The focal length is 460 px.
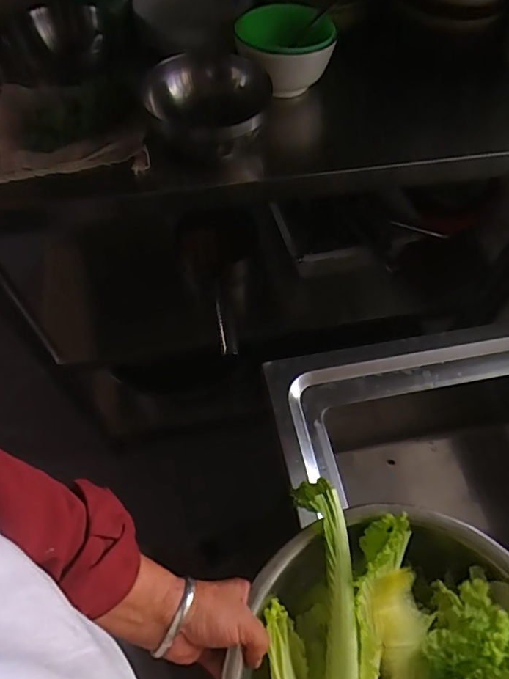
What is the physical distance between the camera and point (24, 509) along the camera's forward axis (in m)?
0.319

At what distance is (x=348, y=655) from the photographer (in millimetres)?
448

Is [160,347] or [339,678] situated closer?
[339,678]

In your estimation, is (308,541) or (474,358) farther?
(474,358)

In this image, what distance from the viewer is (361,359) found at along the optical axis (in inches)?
27.13

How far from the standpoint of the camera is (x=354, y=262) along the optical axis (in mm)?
937

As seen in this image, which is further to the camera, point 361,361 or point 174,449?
point 174,449

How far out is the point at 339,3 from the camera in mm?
683

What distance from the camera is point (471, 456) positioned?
3.137 ft

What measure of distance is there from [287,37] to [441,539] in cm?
70.7

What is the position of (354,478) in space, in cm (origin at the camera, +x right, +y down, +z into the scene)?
(18.6, 25.8, 86.6)

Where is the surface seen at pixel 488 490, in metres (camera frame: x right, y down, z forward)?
(0.474, 0.307, 0.947)

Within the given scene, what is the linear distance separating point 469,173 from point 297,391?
412 mm

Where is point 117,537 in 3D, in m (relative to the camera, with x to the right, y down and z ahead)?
(-0.112, 0.161, 0.380)

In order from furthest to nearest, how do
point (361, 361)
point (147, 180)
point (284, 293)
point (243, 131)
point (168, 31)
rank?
point (284, 293)
point (168, 31)
point (361, 361)
point (147, 180)
point (243, 131)

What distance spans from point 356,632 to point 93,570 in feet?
0.865

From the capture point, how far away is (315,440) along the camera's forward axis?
63.9cm

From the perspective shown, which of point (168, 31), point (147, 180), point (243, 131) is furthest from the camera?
point (168, 31)

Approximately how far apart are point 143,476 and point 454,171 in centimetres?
108.8

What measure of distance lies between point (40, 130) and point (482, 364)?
70.8 cm

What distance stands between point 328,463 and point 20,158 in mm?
583

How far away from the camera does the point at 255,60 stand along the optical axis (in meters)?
0.608

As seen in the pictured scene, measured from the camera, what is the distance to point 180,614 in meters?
0.400
